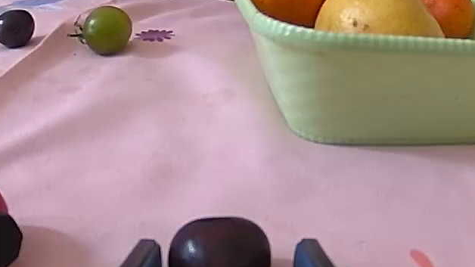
Is the green fruit at pixel [104, 28] too big across to fit between gripper fingers set to 0.47 inches? Reply YES or NO. Answer: YES
The dark plum at pixel [218, 256] is the destination. Which way should the yellow fruit at pixel [373, 1] be pushed: left or right? Answer: Left
Relative to where the dark plum at pixel [218, 256] is, is the green fruit at pixel [104, 28] farther from the lens or closer to it? Answer: Farther
